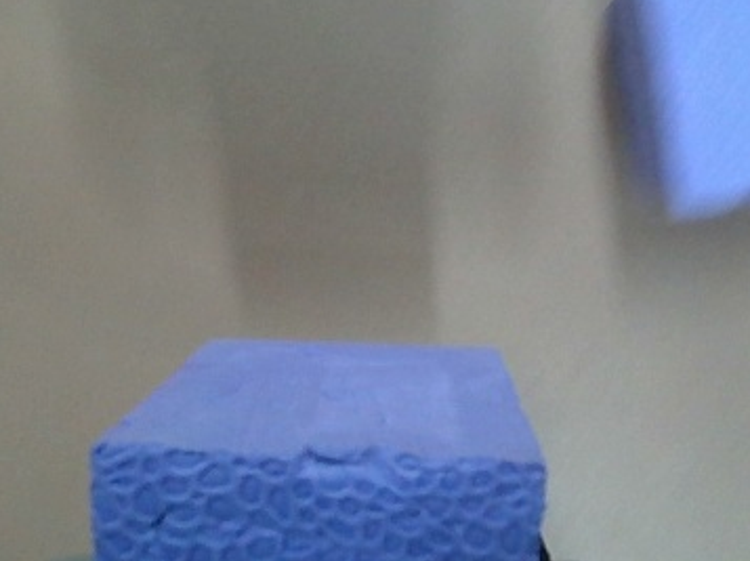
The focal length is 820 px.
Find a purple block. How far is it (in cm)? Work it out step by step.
Pixel: (318, 511)
Edges: (96, 533), (539, 539)
Apparent size = √((539 - 96)² + (539 - 533)²) = 443 px
True size ≈ 5.7 cm
Distance = focal length · true size / apparent size = 820 · 5.7 / 443 = 10.6 cm
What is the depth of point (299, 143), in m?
0.259
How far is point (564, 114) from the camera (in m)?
0.252
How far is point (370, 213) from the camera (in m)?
0.259
